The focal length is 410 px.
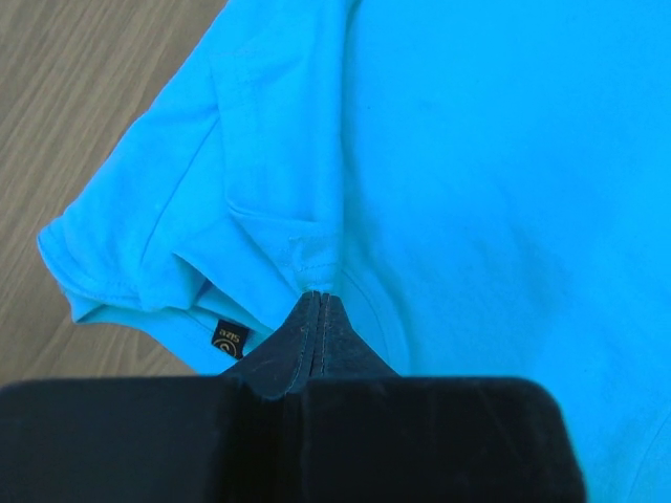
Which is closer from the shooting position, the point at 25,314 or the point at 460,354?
the point at 460,354

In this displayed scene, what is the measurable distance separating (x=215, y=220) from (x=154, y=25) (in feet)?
0.445

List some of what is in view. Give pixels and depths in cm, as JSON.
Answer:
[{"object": "dark neck label", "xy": [222, 340], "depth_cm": 20.4}]

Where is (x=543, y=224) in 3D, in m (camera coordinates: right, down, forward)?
(0.094, -0.015, 0.187)

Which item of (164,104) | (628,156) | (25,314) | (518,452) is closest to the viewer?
(518,452)

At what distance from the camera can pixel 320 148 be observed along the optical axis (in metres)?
0.191

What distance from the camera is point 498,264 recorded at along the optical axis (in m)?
0.189

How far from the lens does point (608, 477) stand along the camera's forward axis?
172mm

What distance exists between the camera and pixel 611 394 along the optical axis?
0.176 m

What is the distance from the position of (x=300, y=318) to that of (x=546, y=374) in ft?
0.421

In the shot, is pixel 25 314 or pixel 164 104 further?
pixel 25 314

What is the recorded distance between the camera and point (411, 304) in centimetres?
19.3

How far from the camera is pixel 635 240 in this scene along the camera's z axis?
180 mm

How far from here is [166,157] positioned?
205 millimetres

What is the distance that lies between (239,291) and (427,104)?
0.128 m

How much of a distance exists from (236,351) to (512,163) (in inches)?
6.32

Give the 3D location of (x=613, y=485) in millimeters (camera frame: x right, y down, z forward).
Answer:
(116, 97, 172)

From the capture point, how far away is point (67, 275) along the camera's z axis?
20.4 centimetres
